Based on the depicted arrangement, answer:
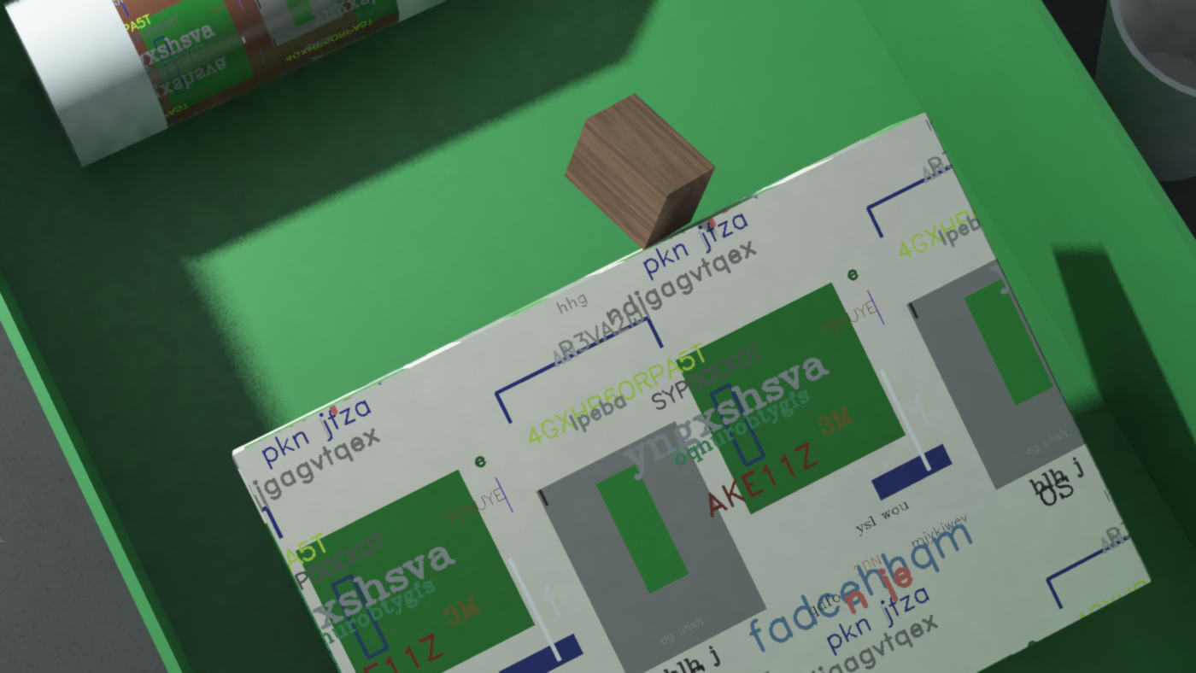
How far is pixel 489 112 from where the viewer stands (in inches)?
45.38

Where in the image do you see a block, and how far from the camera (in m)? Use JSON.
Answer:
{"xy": [639, 171], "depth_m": 0.983}

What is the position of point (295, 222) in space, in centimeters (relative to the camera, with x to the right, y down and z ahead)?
(-13.1, -4.9, 113.3)

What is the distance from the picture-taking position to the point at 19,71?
115.5cm

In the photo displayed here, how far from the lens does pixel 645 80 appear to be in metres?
1.159

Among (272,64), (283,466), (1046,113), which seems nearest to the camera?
(283,466)

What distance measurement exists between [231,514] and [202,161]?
0.161 m

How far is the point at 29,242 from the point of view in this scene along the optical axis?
1128mm

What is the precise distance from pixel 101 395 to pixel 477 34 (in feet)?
0.760

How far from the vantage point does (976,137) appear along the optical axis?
3.643 ft

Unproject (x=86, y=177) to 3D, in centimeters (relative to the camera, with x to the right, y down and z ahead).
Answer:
(-22.3, -6.9, 113.9)

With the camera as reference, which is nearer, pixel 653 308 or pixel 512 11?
pixel 653 308

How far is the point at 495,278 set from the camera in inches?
44.34

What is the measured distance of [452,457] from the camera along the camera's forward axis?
971 millimetres

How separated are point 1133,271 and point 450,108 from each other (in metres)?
0.315

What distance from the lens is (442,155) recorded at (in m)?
1.145

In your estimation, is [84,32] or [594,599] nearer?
[594,599]

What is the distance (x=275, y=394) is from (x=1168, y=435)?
371 millimetres
